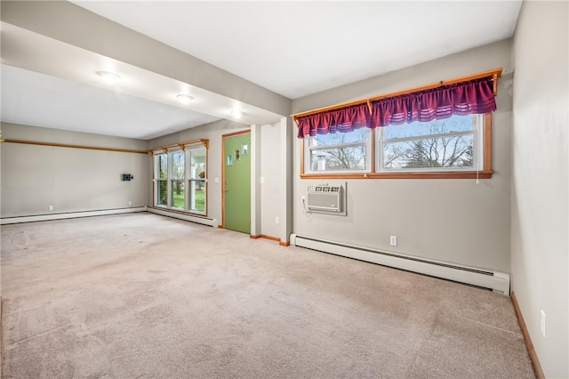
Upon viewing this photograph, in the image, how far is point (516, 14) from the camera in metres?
2.05

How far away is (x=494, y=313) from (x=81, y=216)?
9227mm

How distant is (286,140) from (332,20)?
2092 millimetres

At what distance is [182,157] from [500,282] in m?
7.37

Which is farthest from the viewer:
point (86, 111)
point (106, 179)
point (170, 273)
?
point (106, 179)

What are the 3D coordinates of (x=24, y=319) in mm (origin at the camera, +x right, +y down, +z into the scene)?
(-2039, 1021, 1912)

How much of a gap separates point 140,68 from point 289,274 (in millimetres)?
2668

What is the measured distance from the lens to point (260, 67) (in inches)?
120

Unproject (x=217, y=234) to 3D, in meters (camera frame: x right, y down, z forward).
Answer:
(-1.38, 0.92, 5.02)

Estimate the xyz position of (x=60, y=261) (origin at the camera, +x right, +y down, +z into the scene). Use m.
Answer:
(-3.04, 0.97, 3.31)

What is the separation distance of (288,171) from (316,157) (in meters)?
0.52

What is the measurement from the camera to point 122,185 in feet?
26.1

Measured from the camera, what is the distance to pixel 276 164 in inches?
173

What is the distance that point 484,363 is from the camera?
147cm

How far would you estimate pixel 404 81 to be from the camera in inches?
118

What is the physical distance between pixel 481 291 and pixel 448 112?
1863 mm

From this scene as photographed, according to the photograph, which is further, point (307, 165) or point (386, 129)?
point (307, 165)

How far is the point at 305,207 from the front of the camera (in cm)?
400

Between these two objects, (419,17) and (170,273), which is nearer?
(419,17)

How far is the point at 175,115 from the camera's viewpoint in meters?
5.27

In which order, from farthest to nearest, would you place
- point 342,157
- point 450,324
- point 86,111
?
point 86,111, point 342,157, point 450,324

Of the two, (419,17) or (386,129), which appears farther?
(386,129)

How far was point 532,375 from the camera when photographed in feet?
4.52
